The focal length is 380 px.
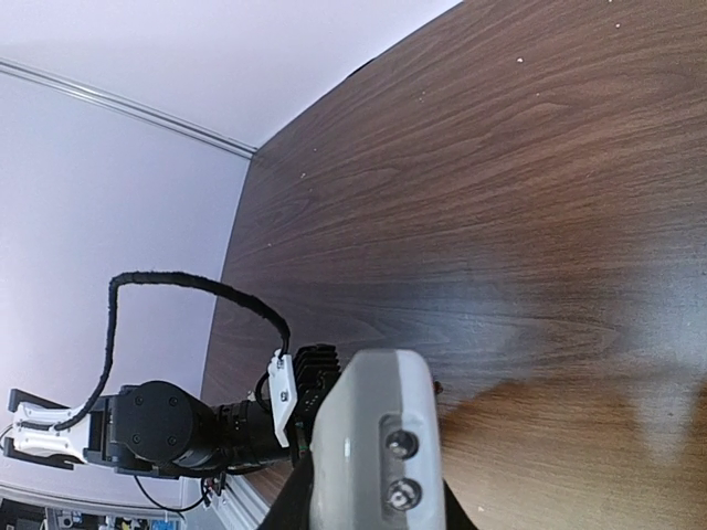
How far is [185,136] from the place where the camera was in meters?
0.903

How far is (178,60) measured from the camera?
0.649 meters

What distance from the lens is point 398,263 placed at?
1.244 feet

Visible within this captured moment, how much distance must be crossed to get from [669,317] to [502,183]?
0.176 metres

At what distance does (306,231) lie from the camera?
563 mm

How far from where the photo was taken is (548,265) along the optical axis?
0.248m

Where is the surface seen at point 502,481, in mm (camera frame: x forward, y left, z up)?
(225, -103, -158)

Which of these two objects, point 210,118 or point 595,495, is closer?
point 595,495

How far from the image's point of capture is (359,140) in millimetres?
509

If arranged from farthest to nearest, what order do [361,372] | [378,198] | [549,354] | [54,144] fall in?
[54,144], [378,198], [549,354], [361,372]

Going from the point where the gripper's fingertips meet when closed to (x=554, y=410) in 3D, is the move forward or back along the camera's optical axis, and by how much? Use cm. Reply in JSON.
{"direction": "forward", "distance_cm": 12.2}

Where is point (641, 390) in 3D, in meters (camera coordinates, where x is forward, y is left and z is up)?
(0.171, -0.169, -0.076)

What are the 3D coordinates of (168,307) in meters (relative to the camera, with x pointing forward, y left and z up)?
(0.836, 0.467, -0.109)

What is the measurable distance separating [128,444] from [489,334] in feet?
0.896

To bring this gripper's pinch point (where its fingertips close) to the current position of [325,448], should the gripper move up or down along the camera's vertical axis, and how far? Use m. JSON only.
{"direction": "up", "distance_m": 0.019}

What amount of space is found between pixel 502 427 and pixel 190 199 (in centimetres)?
90.0

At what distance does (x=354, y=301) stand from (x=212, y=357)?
1.695 ft

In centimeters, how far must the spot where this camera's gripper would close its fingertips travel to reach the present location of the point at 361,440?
4.3

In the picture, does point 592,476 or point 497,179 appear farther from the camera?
point 497,179

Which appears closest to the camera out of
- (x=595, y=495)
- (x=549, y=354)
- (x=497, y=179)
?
(x=595, y=495)

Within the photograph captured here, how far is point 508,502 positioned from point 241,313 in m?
0.595

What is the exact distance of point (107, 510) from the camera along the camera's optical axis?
2.136 feet

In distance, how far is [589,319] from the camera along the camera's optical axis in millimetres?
213

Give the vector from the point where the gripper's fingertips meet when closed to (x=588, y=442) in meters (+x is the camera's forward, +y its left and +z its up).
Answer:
(0.096, -0.144, -0.059)

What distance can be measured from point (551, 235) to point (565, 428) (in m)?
0.138

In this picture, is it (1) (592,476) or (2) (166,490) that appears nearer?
(1) (592,476)

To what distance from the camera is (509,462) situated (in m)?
0.226
